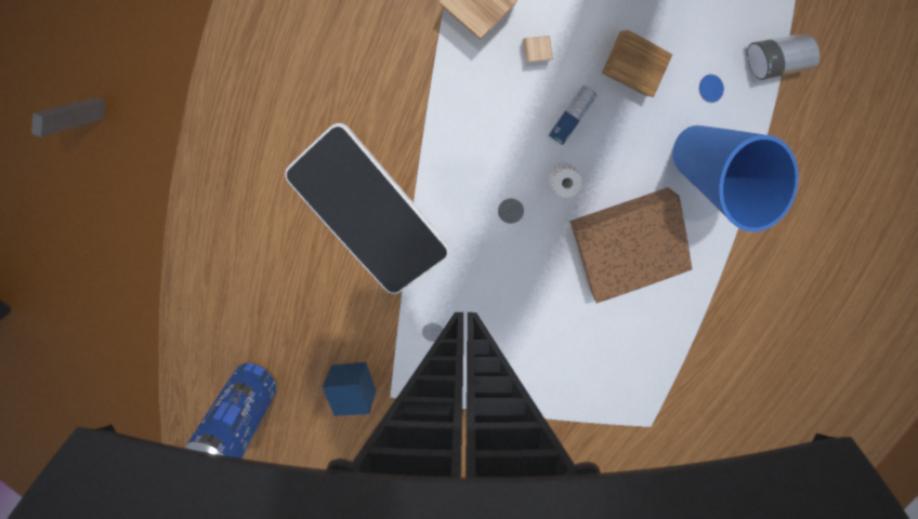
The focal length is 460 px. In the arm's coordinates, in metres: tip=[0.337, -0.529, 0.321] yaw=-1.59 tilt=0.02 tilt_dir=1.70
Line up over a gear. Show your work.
Gear: pixel (566, 185)
Going straight down, the gripper lands at: (472, 150)
Offset right in the picture ≈ 0.076 m
Offset up in the picture ≈ -0.025 m
Picture right, in the arm's axes = (cos(yaw), sin(yaw)) = (cos(-1.59), sin(-1.59)) = (-0.019, -1.000)
Picture up, in the arm's axes = (-sin(yaw), cos(yaw)) = (1.000, -0.019)
Move = offset right × picture right + offset up × picture up = 0.076 × (-0.019, -1.000) + (-0.025) × (1.000, -0.019) = (-0.026, -0.076) m
Target = tip + move = (0.337, -0.529) + (-0.026, -0.076) = (0.311, -0.605) m
Distance to move = √((-0.026)² + (-0.076)²) = 0.080 m
Lined up already (within 0.02 m)? 0.080 ≥ 0.02, so no
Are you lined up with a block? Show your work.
Block: pixel (477, 13)
Going straight down, the gripper lands at: (472, 150)
Offset right in the picture ≈ 0.004 m
Offset up in the picture ≈ 0.107 m
Picture right, in the arm's axes = (cos(yaw), sin(yaw)) = (cos(-1.59), sin(-1.59)) = (-0.019, -1.000)
Picture up, in the arm's axes = (-sin(yaw), cos(yaw)) = (1.000, -0.019)
Move = offset right × picture right + offset up × picture up = 0.004 × (-0.019, -1.000) + 0.107 × (1.000, -0.019) = (0.107, -0.006) m
Target = tip + move = (0.337, -0.529) + (0.107, -0.006) = (0.444, -0.535) m
Distance to move = √(0.107² + (-0.006)²) = 0.107 m
Lined up (within 0.02 m)? 0.107 ≥ 0.02, so no
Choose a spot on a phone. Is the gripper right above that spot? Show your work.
Phone: pixel (366, 209)
Going straight down, the gripper lands at: (472, 150)
Offset right in the picture ≈ -0.089 m
Offset up in the picture ≈ -0.048 m
Picture right, in the arm's axes = (cos(yaw), sin(yaw)) = (cos(-1.59), sin(-1.59)) = (-0.019, -1.000)
Picture up, in the arm's axes = (-sin(yaw), cos(yaw)) = (1.000, -0.019)
Move = offset right × picture right + offset up × picture up = -0.089 × (-0.019, -1.000) + (-0.048) × (1.000, -0.019) = (-0.046, 0.090) m
Target = tip + move = (0.337, -0.529) + (-0.046, 0.090) = (0.291, -0.439) m
Distance to move = √((-0.046)² + 0.090²) = 0.101 m
Lined up (within 0.02 m)? 0.101 ≥ 0.02, so no
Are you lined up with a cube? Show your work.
Cube: pixel (537, 49)
Going straight down, the gripper lands at: (472, 150)
Offset right in the picture ≈ 0.048 m
Offset up in the picture ≈ 0.083 m
Picture right, in the arm's axes = (cos(yaw), sin(yaw)) = (cos(-1.59), sin(-1.59)) = (-0.019, -1.000)
Picture up, in the arm's axes = (-sin(yaw), cos(yaw)) = (1.000, -0.019)
Move = offset right × picture right + offset up × picture up = 0.048 × (-0.019, -1.000) + 0.083 × (1.000, -0.019) = (0.082, -0.050) m
Target = tip + move = (0.337, -0.529) + (0.082, -0.050) = (0.419, -0.579) m
Distance to move = √(0.082² + (-0.050)²) = 0.096 m
Lined up (within 0.02 m)? 0.096 ≥ 0.02, so no
